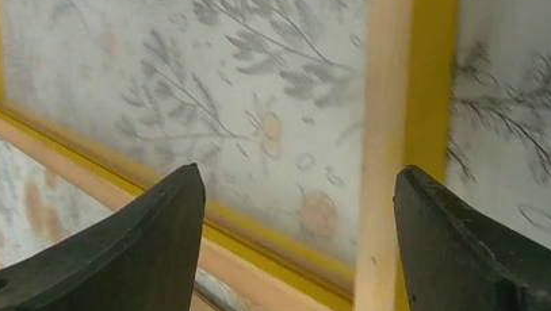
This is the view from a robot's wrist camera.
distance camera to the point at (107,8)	12 inches
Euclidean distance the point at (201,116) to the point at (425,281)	6 inches
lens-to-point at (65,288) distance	3 inches
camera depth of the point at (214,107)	10 inches
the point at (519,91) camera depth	6 inches
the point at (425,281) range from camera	5 inches
